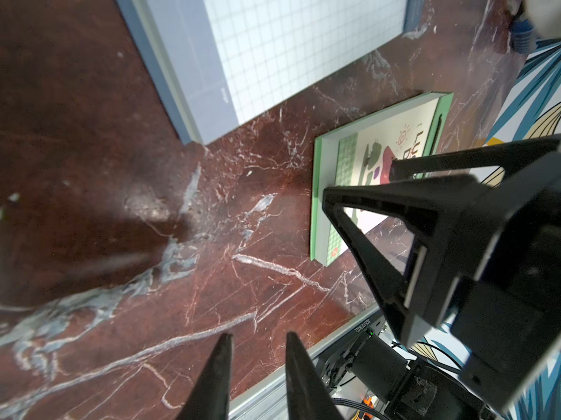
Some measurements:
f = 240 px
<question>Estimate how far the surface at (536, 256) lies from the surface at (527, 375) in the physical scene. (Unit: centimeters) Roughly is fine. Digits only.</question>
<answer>4</answer>
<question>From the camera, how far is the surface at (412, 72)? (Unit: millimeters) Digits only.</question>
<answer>187</answer>
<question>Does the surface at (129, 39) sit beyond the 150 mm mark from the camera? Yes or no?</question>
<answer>No</answer>
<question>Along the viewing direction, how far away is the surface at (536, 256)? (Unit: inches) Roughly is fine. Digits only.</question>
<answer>3</answer>
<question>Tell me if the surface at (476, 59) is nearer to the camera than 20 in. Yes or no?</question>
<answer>Yes</answer>
